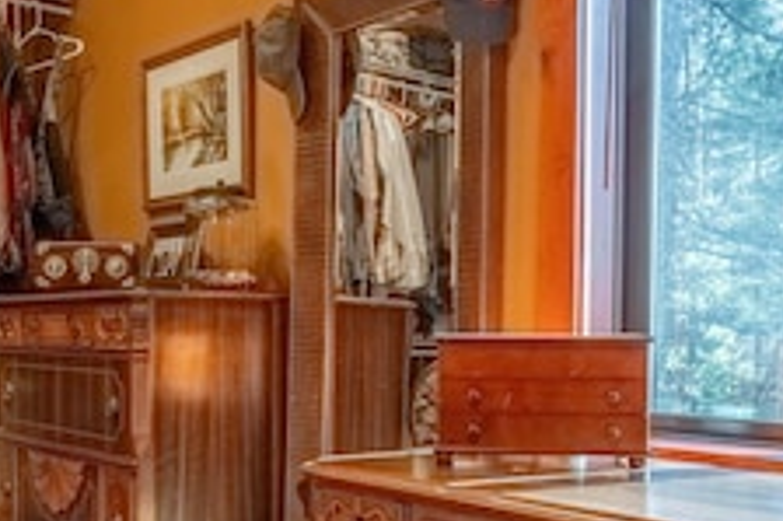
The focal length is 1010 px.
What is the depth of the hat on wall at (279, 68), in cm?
243.9
